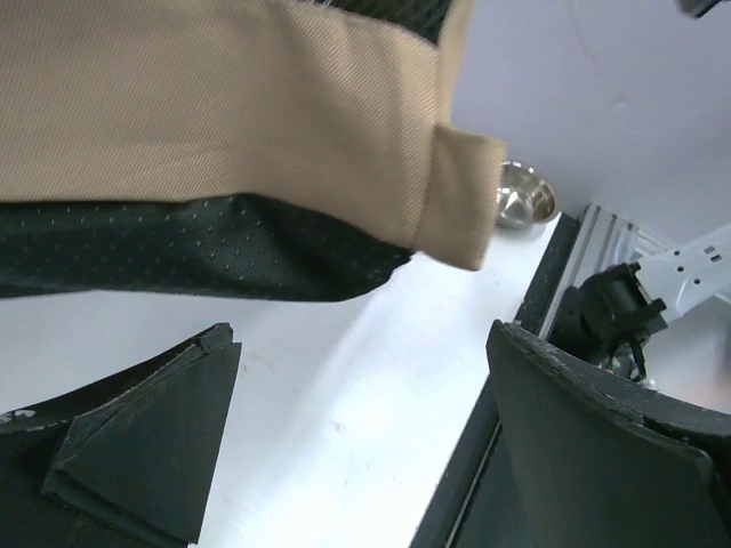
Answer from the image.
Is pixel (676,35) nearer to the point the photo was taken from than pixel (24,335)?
no
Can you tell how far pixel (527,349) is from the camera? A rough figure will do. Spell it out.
twelve centimetres
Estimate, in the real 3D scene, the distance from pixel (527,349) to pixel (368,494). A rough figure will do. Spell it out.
thirty-seven centimetres
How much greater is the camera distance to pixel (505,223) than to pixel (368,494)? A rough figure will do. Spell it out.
twenty-three centimetres
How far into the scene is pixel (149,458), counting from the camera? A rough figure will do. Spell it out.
nine centimetres
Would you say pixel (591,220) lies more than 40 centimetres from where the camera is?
yes
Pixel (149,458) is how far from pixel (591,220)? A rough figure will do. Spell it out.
seventy-nine centimetres
